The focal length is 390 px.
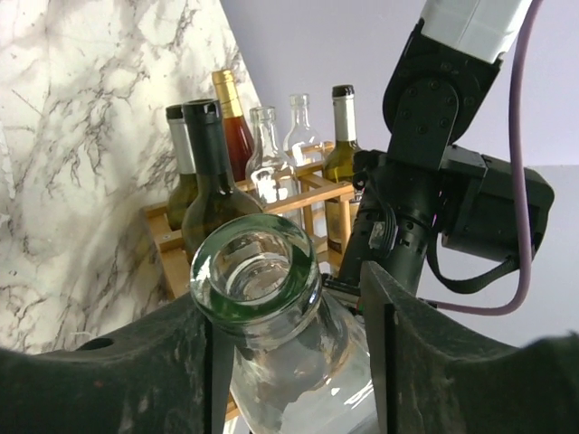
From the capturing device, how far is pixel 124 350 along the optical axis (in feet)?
0.23

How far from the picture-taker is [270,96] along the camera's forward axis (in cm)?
83.7

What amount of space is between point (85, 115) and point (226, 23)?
36.7 centimetres

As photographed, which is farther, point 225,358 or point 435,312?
point 225,358

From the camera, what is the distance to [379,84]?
762 mm

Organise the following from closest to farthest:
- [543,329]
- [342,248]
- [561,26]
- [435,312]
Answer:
[435,312]
[342,248]
[561,26]
[543,329]

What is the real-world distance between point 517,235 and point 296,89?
0.64 meters

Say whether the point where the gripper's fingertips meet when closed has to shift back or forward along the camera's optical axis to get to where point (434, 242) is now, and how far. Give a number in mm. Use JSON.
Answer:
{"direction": "forward", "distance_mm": 129}

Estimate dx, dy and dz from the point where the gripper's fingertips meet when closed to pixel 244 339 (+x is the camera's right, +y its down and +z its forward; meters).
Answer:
(-0.018, 0.014, -0.040)

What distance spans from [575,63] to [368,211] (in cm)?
62.3

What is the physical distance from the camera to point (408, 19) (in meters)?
0.64

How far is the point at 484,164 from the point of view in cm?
25.8

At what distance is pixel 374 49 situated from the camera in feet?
2.30

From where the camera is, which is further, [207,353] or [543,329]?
[543,329]

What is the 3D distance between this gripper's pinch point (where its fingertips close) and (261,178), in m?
0.36

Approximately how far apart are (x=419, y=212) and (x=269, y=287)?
185mm

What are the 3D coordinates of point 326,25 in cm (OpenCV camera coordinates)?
(6.5, -33.5, 68.4)

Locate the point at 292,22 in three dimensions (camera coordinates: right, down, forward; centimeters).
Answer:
(0.7, -34.2, 69.0)

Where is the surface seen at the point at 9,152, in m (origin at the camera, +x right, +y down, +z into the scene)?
(-0.222, -0.051, 0.327)

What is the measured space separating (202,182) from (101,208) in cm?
15.0

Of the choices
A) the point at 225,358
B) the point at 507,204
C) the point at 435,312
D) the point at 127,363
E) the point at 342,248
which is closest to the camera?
the point at 127,363

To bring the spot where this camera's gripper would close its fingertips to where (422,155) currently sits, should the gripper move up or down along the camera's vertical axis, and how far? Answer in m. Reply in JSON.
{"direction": "up", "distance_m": 0.059}

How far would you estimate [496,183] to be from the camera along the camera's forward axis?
254 mm

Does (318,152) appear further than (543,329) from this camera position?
No

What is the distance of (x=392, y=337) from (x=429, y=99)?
19.2 centimetres

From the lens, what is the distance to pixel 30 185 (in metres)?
0.34

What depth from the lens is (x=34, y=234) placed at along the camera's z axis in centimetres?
34.7
